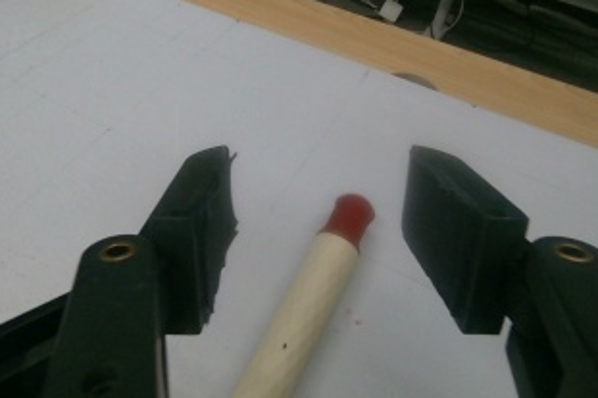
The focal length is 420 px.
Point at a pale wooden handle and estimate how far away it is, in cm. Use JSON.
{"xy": [302, 312], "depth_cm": 17.5}
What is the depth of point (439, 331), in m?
0.193
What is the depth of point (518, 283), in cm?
7.0
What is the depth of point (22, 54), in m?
0.313
